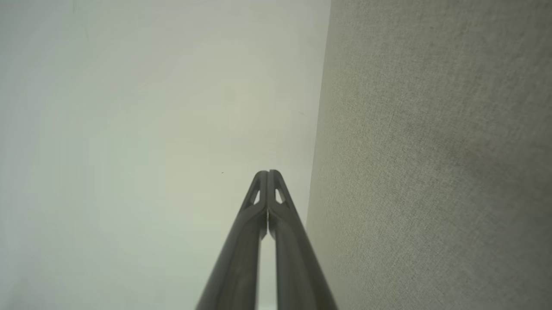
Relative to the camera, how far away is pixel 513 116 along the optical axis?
10.2cm

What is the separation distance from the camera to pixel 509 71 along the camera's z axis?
0.335 ft
